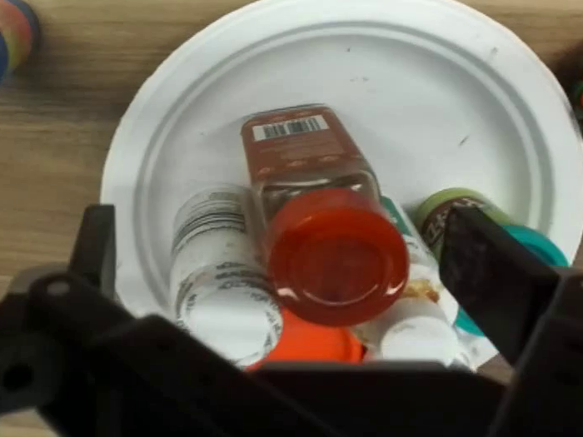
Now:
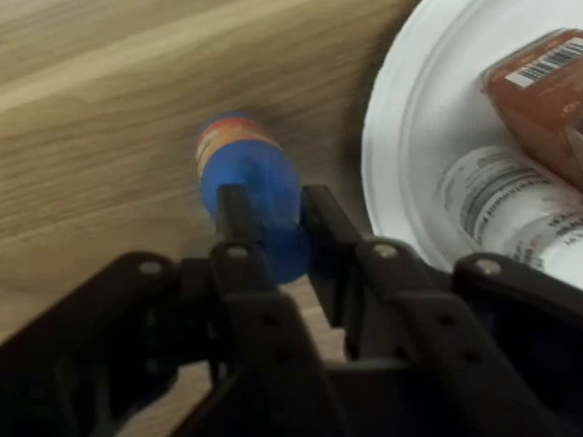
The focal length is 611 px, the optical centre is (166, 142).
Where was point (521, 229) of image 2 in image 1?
[199, 264]
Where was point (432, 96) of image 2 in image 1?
[194, 120]
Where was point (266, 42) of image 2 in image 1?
[63, 10]
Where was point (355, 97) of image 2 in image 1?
[129, 95]
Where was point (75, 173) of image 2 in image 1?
out of view
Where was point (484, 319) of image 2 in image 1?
on the gripper
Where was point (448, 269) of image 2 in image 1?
[155, 280]
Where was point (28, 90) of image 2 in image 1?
out of view
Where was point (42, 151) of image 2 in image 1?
out of view
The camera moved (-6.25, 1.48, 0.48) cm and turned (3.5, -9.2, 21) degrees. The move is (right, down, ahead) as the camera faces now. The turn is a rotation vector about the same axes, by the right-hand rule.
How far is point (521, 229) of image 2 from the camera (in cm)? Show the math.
Match in image 1: (199, 264)
Lens distortion: small
Without the rotation = (199, 264) rotated by (-3.5, 9.2, -21) degrees = (349, 267)
Parallax in x = 349 - 521 = -172 px
Pixels from centre = 349 - 166 = 183 px
Depth = (focal length * move right - pixels from centre * move ahead) / parallax = (611 * (-6.25) - 183 * 0.48) / (-172) = (-3818.75 - 87.84) / (-172) = -3906.59 / (-172) = 22.7 cm
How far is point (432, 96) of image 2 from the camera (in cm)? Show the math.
Match in image 1: (194, 120)
Lens distortion: small
Without the rotation = (194, 120) rotated by (-3.5, 9.2, -21) degrees = (288, 130)
Parallax in x = 288 - 432 = -144 px
Pixels from centre = 288 - 166 = 122 px
Depth = (focal length * move right - pixels from centre * move ahead) / parallax = (611 * (-6.25) - 122 * 0.48) / (-144) = (-3818.75 - 58.56) / (-144) = -3877.31 / (-144) = 26.9 cm
